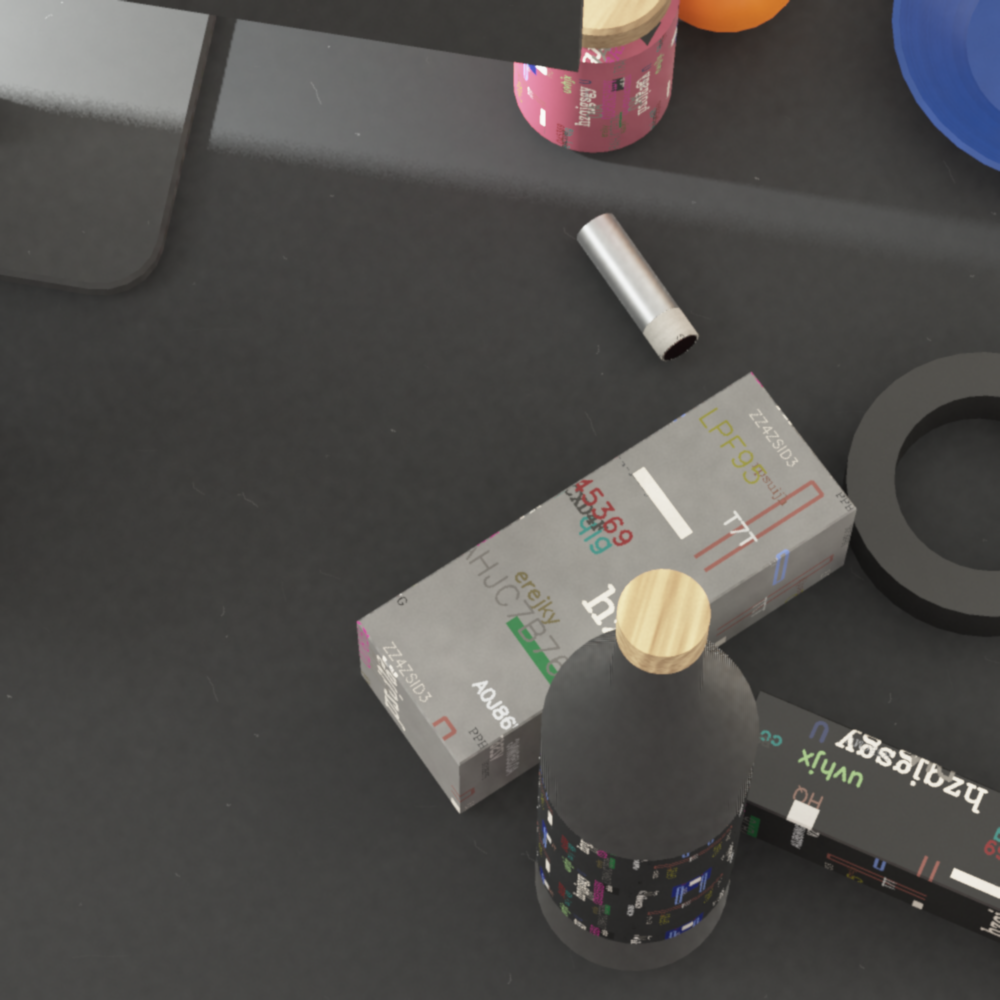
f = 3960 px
(1) distance from camera to the spot at (x=708, y=291)? In metres, please.
Solution: Around 1.65 m.
(2) What distance separates the battery seen at (x=637, y=287) from the bottle seen at (x=643, y=781)? In metres, please.
Solution: Around 0.33 m.
(3) What is the true 3D distance from the spot at (x=734, y=506) to the box seen at (x=574, y=566)? In metres, please.
Solution: Around 0.07 m.
(4) Estimate how far from the lens the bottle seen at (x=643, y=781) is. In metres, please.
Solution: Around 1.35 m.
(5) Compute the depth of the battery seen at (x=637, y=287) in camera coordinates. In metres, please.
Solution: Around 1.63 m.
